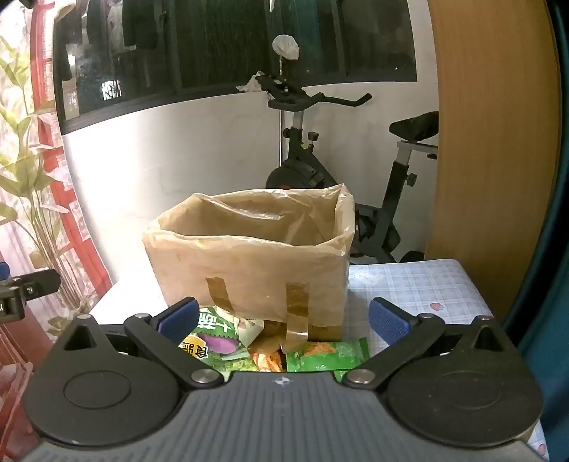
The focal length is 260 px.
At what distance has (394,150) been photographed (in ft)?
3.790

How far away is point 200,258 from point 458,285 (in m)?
0.526

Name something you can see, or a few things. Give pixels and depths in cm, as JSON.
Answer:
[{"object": "wooden panel", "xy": [494, 141], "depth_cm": 40.4}, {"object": "green packet", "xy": [327, 355], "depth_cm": 32.3}]

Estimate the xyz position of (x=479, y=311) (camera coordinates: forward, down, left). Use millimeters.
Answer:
(408, 152, -396)

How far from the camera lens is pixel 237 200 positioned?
0.498 meters

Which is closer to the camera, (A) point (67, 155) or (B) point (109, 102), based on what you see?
(A) point (67, 155)

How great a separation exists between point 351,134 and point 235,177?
0.713 m

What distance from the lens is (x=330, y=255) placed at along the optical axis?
285mm

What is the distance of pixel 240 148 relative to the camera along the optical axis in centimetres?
149.8

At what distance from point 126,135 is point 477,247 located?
4.687 feet

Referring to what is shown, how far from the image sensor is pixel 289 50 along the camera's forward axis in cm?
138.7

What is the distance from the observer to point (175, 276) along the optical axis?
1.181ft

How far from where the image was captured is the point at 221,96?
52.23 inches

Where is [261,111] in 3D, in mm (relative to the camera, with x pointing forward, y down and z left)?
(1523, -775, 132)

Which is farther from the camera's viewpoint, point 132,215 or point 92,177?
point 132,215

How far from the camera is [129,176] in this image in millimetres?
1109

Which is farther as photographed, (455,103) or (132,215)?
(132,215)

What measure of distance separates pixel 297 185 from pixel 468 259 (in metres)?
0.967
